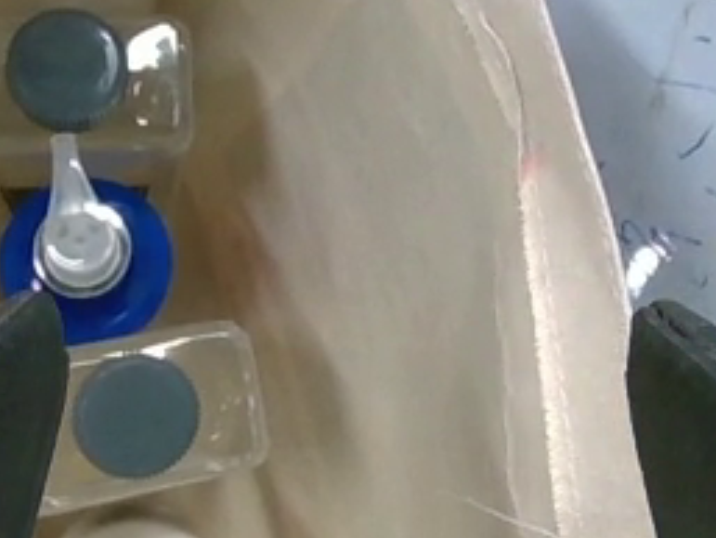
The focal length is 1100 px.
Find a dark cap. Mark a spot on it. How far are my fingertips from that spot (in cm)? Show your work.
Where the fingertips would meet: at (366, 308), depth: about 14.9 cm
Dark cap: at (68, 59), depth: about 31.8 cm
Forward = object depth - fingertip depth = 31.8 - 14.9 = 16.9 cm
Right of the fingertips: about -9.0 cm
Down from the fingertips: about -5.3 cm
Distance = sqrt(forward^2 + right^2 + down^2) = sqrt(16.9^2 + (-9.0)^2 + (-5.3)^2) = 19.9 cm
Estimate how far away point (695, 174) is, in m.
0.471
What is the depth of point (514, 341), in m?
0.255
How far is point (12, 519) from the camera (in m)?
0.123
